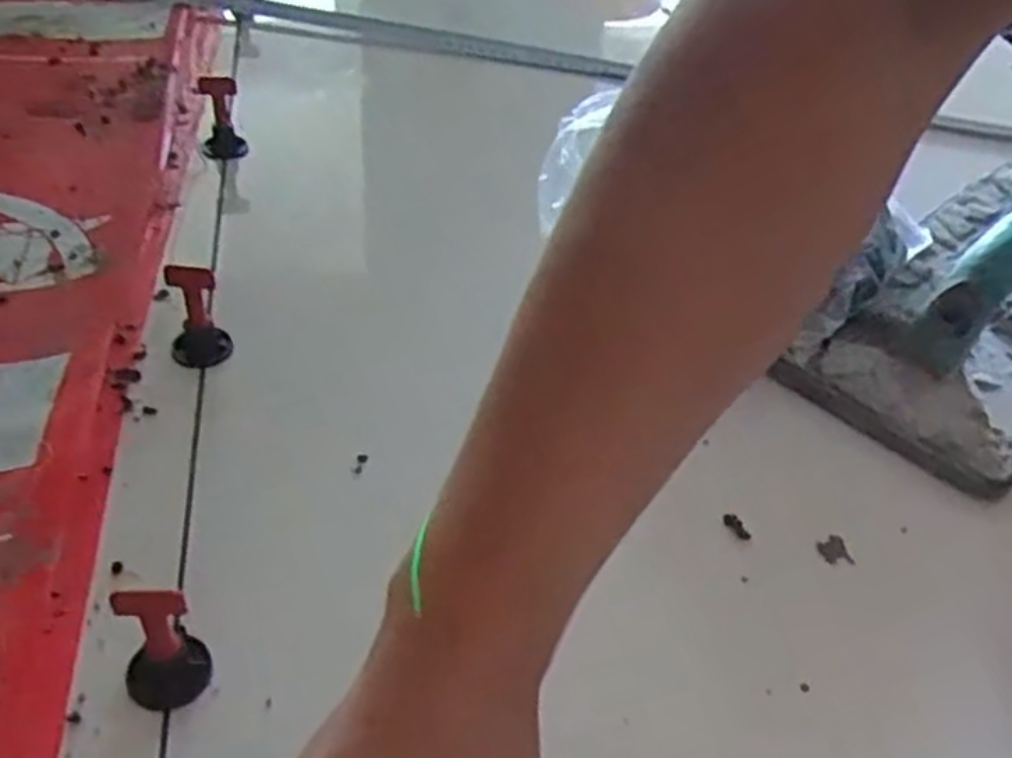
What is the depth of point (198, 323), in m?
0.464
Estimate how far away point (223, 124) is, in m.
0.623
